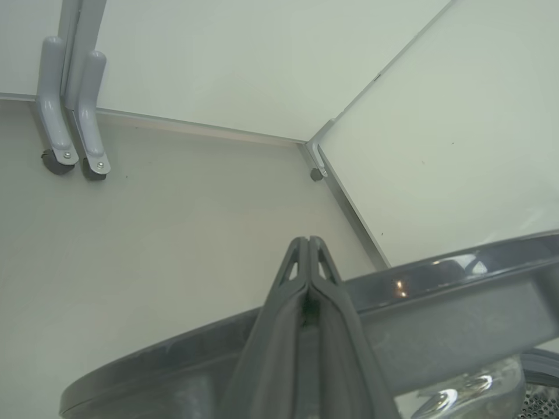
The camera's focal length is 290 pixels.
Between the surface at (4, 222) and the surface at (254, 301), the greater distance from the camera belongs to the surface at (254, 301).
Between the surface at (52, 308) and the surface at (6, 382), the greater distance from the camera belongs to the surface at (52, 308).
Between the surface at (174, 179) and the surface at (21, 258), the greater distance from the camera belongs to the surface at (174, 179).
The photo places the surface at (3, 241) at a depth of 564 millimeters.
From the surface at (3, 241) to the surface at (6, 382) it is 251 millimeters.
